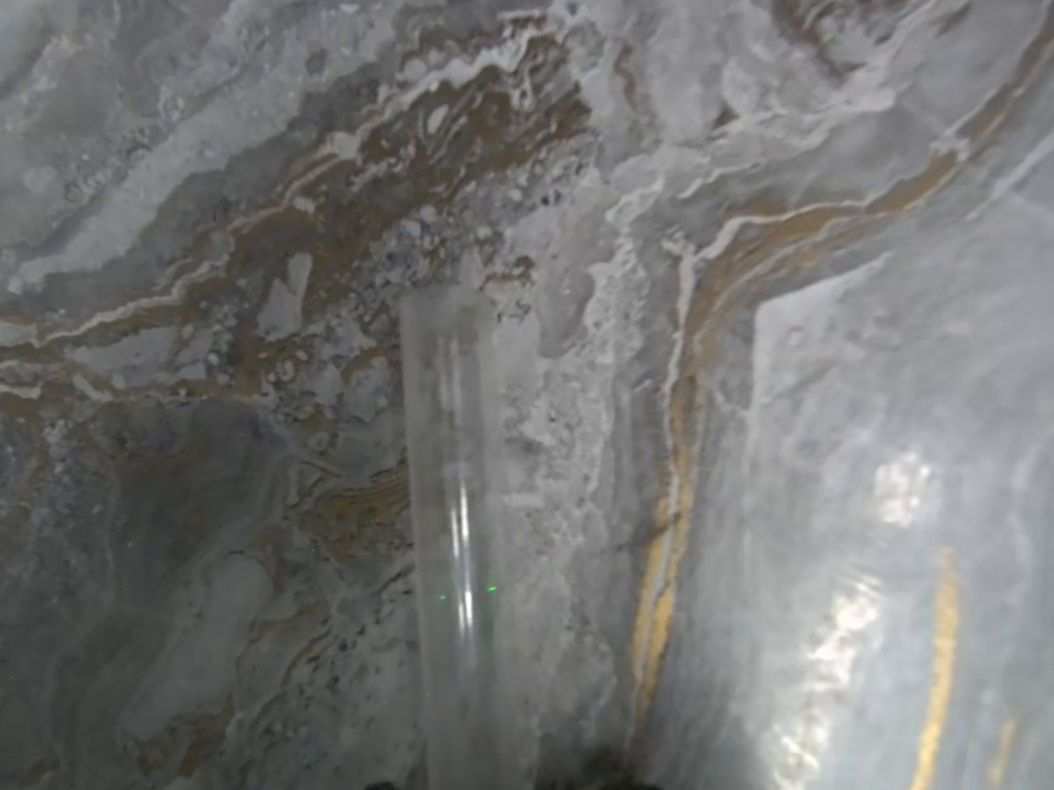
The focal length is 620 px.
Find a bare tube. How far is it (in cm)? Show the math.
Pixel: (447, 316)
Edge pixels: (421, 679), (499, 674)
Span in pixels = √((499 - 421)² + (679 - 674)²) = 78 px
Physical span ≈ 1.3 cm
Distance = focal length × physical span / span in pixels = 620 × 1.3 / 78 = 10.3 cm
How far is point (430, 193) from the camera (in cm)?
10.4
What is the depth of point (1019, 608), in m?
0.091
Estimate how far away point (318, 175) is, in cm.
10.6
